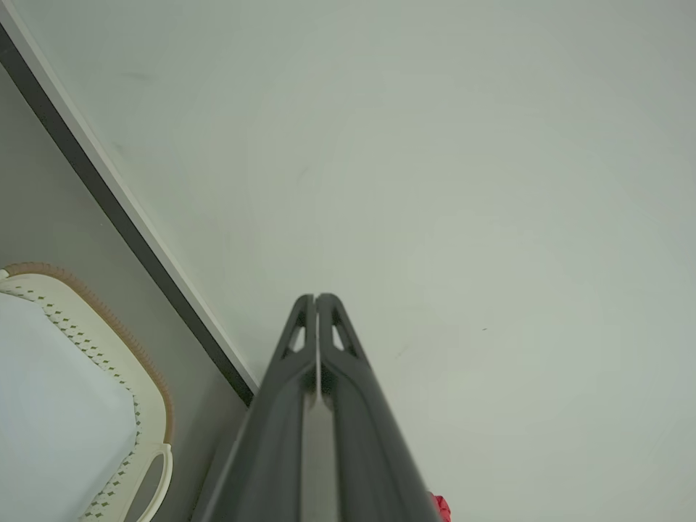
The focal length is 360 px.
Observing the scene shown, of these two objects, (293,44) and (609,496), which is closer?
(293,44)

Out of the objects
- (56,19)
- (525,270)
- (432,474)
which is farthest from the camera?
(432,474)

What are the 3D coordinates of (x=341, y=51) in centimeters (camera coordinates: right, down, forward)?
(-0.9, -27.4, 47.2)

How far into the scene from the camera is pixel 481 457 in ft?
3.101

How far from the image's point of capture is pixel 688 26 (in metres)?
0.451

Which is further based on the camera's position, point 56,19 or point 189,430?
point 189,430

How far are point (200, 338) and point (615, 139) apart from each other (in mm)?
808

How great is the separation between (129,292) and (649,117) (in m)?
0.845

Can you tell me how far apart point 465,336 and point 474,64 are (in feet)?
1.569

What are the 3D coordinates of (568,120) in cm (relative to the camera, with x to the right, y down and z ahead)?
(29.7, -19.0, 51.4)

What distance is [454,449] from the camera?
0.936m

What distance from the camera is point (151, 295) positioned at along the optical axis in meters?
0.655

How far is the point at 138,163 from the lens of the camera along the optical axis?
55.3 centimetres

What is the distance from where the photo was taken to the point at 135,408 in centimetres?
45.0

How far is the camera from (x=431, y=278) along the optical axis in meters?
0.657

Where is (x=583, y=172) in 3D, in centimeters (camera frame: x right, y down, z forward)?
(34.0, -12.8, 55.0)

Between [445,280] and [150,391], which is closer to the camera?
[150,391]

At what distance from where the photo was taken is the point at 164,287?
0.680m

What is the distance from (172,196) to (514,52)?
540 millimetres

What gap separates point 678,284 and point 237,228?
76.4cm

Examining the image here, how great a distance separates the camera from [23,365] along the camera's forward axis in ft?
1.127

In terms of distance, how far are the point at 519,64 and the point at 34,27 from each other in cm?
66.3

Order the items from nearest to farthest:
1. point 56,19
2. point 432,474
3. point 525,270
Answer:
point 56,19
point 525,270
point 432,474
